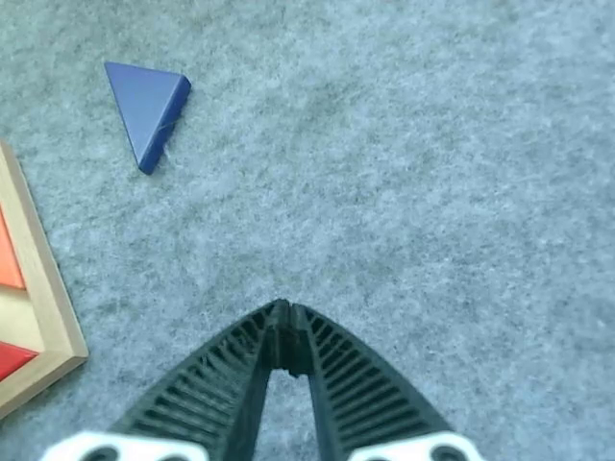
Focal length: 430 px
point (463, 338) camera range:
14.1 cm.
camera range to point (74, 71):
22.4 cm.
point (256, 367) to point (81, 176) straight line:
15.0 cm.
